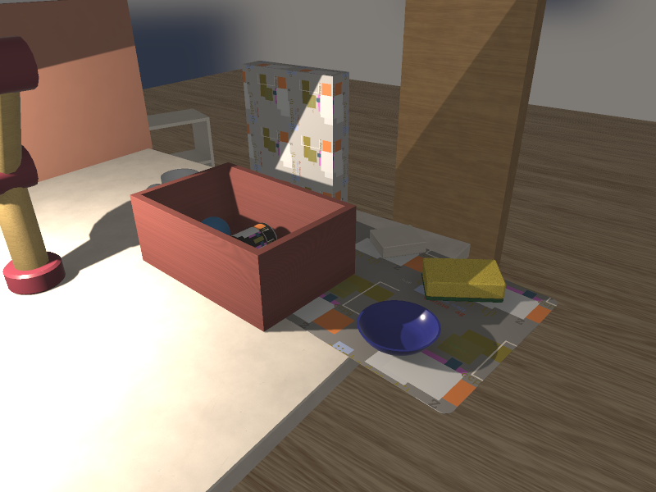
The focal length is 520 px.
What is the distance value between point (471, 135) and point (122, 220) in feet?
4.913

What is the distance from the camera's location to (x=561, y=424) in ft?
5.049

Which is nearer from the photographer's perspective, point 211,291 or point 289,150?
point 211,291

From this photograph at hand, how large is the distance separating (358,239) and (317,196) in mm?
161

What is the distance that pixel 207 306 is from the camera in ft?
2.525

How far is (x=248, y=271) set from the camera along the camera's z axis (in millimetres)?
683

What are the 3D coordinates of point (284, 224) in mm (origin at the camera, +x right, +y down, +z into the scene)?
(-76, -37, 902)

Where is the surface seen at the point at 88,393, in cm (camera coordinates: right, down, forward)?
(-28.2, 17.3, 61.6)

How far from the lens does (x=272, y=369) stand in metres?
0.650

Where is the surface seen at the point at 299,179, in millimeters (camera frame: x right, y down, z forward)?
(-53, -125, 981)

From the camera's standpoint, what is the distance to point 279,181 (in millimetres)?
876

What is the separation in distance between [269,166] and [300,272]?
347mm

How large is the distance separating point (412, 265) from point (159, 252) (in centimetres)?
41.1

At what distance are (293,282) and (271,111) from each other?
376 millimetres

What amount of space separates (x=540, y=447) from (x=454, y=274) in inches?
37.53

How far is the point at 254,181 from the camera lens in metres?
0.912

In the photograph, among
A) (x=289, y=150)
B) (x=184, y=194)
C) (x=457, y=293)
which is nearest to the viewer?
(x=457, y=293)

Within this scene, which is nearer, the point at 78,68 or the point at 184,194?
the point at 184,194

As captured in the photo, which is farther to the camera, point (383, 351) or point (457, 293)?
point (457, 293)

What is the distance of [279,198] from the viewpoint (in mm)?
884

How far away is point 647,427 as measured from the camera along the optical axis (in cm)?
152.7

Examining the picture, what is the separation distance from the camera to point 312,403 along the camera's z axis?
2.043 feet

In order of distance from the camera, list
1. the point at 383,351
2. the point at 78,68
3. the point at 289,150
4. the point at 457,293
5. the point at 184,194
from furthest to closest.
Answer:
the point at 78,68
the point at 289,150
the point at 184,194
the point at 457,293
the point at 383,351
